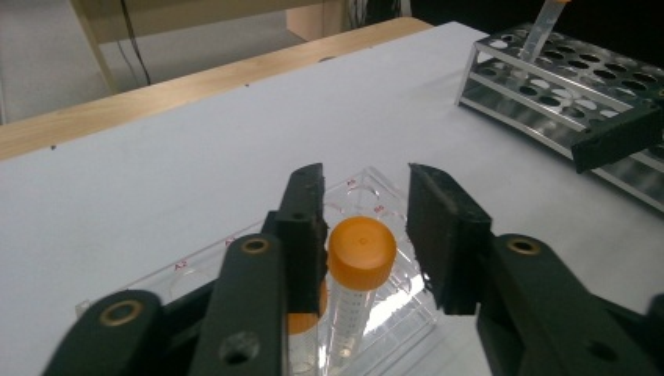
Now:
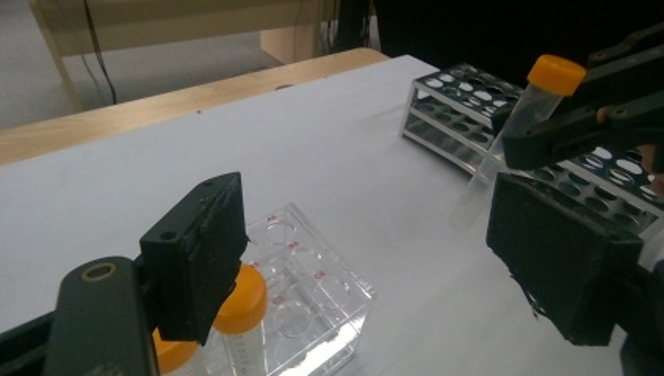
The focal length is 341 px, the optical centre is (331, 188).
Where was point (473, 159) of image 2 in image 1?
[539, 123]
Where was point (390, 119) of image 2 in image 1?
[443, 88]
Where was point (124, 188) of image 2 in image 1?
[183, 161]
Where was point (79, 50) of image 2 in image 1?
[114, 37]
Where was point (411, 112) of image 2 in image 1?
[470, 77]
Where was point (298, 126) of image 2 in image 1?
[348, 96]
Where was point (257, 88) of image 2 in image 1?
[300, 61]
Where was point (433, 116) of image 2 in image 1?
[496, 80]
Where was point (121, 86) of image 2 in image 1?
[154, 71]
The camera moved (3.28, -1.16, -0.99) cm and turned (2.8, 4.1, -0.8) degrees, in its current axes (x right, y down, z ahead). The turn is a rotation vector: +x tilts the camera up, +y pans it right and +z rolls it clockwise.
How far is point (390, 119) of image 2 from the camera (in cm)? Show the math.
Match in image 1: (443, 88)
Lens distortion: small
Corrected for the turn = (443, 88) rotated by (-2.8, -4.1, 0.8) degrees = (417, 109)
Parallax in x = 417 - 390 = 27 px
Pixels from centre = 417 - 331 = 86 px
Depth = (focal length * move right - pixels from centre * move ahead) / parallax = (341 * 3.28 - 86 * (-0.99)) / 27 = (1118.48 - (-85.14)) / 27 = 1203.62 / 27 = 44.6 cm
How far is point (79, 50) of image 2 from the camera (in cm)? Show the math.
Match in image 1: (114, 37)
Lens distortion: small
Corrected for the turn = (114, 37) rotated by (-2.8, -4.1, 0.8) degrees = (85, 46)
Parallax in x = 85 - 79 = 6 px, too small to triangulate
Depth by eye: about 124.7 cm
